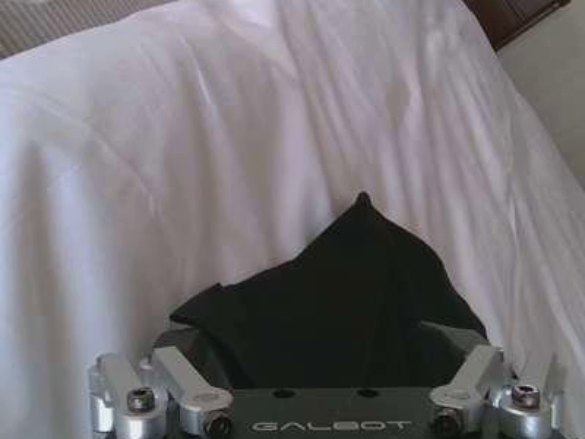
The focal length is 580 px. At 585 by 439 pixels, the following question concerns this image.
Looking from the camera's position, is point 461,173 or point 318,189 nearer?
point 318,189

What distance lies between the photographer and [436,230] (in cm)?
52.7

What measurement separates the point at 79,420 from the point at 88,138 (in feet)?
0.356

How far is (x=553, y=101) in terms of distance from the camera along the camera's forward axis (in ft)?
10.988

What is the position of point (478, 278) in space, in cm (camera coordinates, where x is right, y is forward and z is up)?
(17.4, 54.3, -5.5)

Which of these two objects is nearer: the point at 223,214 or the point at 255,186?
the point at 223,214

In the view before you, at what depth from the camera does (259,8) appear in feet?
1.643

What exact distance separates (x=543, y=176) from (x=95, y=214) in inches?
41.05

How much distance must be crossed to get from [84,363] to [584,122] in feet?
12.066

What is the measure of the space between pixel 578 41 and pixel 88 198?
11.607ft

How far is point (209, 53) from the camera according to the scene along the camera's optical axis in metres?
0.343

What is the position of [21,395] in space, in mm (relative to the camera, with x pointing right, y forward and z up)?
(-76, 162, -50)

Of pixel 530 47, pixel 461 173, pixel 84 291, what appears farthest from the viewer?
pixel 530 47

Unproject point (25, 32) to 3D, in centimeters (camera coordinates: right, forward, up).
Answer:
(-23.4, 49.6, 16.4)

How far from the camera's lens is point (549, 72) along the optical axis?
10.793 feet

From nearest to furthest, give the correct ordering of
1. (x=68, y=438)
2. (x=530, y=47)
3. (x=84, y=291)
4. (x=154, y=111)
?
1. (x=68, y=438)
2. (x=84, y=291)
3. (x=154, y=111)
4. (x=530, y=47)

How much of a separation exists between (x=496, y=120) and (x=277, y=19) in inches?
23.05

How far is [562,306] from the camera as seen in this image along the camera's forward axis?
724mm

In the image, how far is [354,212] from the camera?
0.367 metres

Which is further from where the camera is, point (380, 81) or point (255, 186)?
point (380, 81)

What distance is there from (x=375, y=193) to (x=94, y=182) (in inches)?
10.74

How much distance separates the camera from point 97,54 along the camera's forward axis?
276 mm

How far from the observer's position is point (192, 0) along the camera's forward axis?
47.0cm
